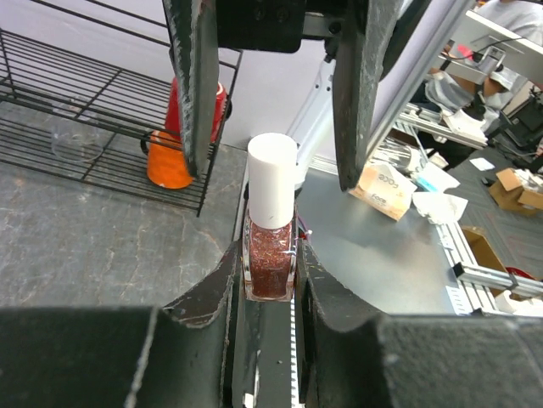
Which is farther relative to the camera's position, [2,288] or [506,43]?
[506,43]

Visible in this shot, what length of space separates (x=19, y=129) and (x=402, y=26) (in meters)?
0.678

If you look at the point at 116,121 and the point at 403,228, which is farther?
the point at 403,228

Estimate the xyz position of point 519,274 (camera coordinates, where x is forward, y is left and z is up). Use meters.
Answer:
(1.881, -1.391, -0.394)

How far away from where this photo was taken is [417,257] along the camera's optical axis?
2.449ft

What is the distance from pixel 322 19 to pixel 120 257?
480 millimetres

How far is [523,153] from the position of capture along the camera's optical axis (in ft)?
12.454

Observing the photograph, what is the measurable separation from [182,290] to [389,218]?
529 millimetres

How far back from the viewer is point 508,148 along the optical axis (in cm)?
378.6

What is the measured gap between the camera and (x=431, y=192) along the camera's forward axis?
34.52 inches

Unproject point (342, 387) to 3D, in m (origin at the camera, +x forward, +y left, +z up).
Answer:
(0.063, -0.013, -0.035)

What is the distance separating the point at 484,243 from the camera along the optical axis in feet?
4.903

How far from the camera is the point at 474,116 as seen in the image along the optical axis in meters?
1.357

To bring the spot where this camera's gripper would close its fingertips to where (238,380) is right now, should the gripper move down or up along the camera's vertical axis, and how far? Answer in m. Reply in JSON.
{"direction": "down", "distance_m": 0.215}

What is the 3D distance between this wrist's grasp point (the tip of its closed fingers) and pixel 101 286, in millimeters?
424

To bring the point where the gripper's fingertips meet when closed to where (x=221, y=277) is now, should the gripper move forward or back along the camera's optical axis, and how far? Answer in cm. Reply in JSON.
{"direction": "back", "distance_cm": 4.2}

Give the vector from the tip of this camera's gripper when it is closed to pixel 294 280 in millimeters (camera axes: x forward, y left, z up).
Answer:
(-19, -9, -11)

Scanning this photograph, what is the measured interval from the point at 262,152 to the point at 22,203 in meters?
0.580

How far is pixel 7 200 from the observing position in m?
0.519

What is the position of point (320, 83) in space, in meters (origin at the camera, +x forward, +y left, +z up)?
(0.465, -0.062, 0.170)

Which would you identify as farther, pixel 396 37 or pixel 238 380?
pixel 238 380

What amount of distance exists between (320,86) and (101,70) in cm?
53.8

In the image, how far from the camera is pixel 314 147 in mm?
503

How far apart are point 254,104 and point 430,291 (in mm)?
569

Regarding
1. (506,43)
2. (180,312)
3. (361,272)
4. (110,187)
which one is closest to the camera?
(180,312)

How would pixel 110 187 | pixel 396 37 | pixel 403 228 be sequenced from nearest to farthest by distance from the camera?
pixel 396 37
pixel 110 187
pixel 403 228

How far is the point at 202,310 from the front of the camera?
8.0 centimetres
